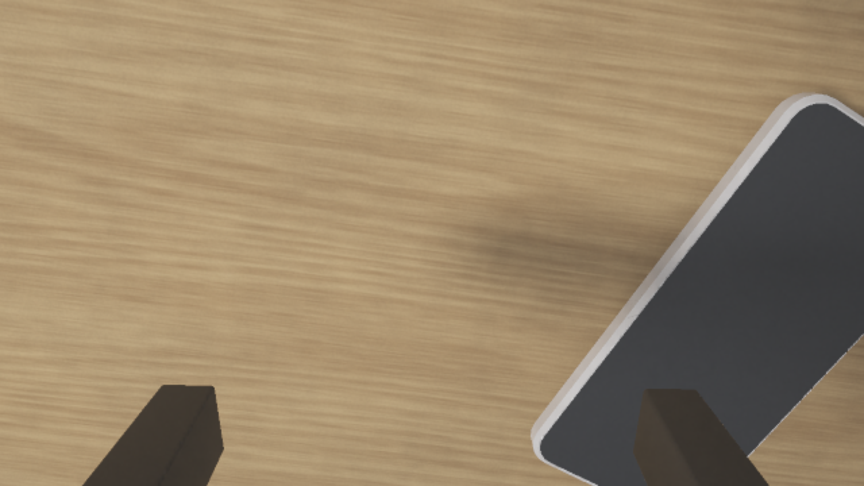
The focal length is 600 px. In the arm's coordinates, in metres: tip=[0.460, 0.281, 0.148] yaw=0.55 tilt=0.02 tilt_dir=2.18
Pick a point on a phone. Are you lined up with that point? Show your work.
Phone: at (732, 300)
Where the gripper would land: (430, 231)
Gap right in the picture ≈ 0.091 m
Gap up in the picture ≈ -0.017 m
Picture right, in the arm's axes = (cos(yaw), sin(yaw)) = (cos(0.55), sin(0.55)) = (0.853, 0.523)
Picture up, in the arm's axes = (-sin(yaw), cos(yaw)) = (-0.523, 0.853)
Move = gap right × picture right + gap up × picture up = 0.091 × (0.853, 0.523) + (-0.017) × (-0.523, 0.853) = (0.087, 0.033) m
Target = tip + move = (0.460, 0.281) + (0.087, 0.033) = (0.547, 0.314) m
Length of the move = √(0.087² + 0.033²) = 0.093 m
Lined up (within 0.02 m)? 0.093 ≥ 0.02, so no
